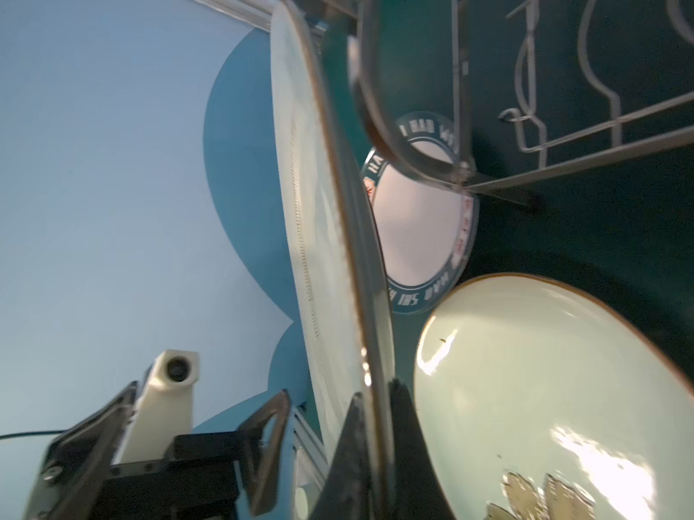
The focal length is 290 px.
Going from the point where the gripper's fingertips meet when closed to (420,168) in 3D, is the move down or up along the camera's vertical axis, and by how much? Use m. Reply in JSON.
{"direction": "up", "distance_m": 0.092}

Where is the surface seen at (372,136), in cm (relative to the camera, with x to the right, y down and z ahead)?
(1.4, -6.1, 15.1)

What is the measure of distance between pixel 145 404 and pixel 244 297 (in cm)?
34.6

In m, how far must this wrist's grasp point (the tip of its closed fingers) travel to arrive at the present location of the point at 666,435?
0.162

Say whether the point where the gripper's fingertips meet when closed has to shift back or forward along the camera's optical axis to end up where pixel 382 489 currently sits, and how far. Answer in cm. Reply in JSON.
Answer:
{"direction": "back", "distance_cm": 3.2}

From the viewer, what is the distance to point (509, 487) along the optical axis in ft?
0.711

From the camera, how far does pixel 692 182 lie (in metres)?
0.135

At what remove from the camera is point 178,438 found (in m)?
0.227

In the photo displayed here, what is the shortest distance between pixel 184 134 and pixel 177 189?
3.47 inches

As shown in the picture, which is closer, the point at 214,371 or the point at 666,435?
the point at 666,435

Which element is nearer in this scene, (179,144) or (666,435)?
(666,435)

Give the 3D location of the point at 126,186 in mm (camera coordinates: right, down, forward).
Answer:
(-344, -109, 478)

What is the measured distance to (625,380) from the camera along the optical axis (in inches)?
6.03

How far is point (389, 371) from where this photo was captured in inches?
3.24

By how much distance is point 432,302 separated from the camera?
27.5 cm

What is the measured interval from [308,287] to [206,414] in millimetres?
484

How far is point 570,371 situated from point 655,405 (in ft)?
0.134

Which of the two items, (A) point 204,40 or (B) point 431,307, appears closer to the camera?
(B) point 431,307

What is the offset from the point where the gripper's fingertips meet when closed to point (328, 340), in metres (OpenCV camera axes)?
(-0.018, 0.000, 0.083)

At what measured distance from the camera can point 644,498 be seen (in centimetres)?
15.0

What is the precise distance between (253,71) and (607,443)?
26.19 inches

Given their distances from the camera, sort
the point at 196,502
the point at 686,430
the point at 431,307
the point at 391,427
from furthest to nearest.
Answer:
the point at 431,307 > the point at 196,502 > the point at 686,430 > the point at 391,427

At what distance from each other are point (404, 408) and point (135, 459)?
0.706ft

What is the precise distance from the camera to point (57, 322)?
452 mm

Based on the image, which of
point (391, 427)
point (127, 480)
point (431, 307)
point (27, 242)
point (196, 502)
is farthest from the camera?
point (27, 242)

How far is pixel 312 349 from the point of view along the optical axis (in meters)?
0.210

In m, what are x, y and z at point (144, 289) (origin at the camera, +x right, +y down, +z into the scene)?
(-0.323, 0.043, 0.496)
